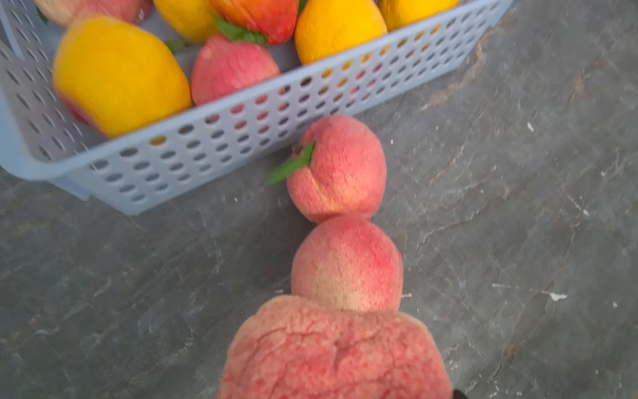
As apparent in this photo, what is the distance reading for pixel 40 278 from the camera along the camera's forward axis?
205 mm

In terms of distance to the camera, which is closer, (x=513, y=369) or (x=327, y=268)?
(x=327, y=268)

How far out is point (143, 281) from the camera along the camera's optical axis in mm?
210

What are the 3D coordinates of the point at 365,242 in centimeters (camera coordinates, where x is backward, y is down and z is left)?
(-16.5, 2.3, -2.6)

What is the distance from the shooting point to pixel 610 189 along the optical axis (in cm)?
27.8

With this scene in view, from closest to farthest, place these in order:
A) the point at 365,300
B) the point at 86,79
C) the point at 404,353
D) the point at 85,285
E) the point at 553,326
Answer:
the point at 404,353 → the point at 365,300 → the point at 86,79 → the point at 85,285 → the point at 553,326

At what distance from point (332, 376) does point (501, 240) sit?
23.5cm

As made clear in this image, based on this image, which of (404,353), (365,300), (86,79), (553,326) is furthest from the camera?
(553,326)

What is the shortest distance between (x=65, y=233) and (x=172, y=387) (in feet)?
0.394

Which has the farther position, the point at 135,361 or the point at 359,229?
the point at 135,361

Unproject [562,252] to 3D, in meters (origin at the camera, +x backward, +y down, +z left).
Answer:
(-0.251, 0.044, -0.212)

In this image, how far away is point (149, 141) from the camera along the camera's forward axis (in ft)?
0.557

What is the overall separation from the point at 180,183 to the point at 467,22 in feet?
0.754

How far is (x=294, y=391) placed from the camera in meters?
0.066

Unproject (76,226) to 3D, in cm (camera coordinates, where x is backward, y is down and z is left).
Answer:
(-21.9, 1.8, 16.2)

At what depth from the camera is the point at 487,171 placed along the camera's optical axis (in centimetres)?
27.0

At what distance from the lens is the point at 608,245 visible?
0.258 metres

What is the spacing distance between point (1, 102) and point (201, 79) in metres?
0.094

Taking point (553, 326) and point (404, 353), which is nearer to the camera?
point (404, 353)

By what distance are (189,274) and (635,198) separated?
40.2cm

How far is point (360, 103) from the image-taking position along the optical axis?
0.255 m

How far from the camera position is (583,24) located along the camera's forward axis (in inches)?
13.76

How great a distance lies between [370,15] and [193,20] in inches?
4.89
